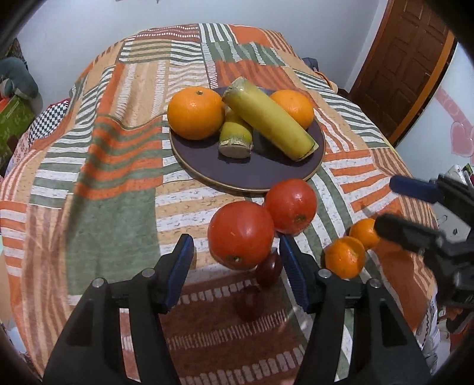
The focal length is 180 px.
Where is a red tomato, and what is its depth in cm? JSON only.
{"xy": [240, 232], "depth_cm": 11.1}
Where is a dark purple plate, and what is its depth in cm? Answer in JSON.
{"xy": [267, 166], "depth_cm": 19.6}
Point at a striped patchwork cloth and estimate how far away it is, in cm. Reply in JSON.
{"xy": [99, 199], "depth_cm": 15.2}
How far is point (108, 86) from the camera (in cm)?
20.2
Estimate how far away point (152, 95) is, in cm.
25.5
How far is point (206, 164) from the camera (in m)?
0.18
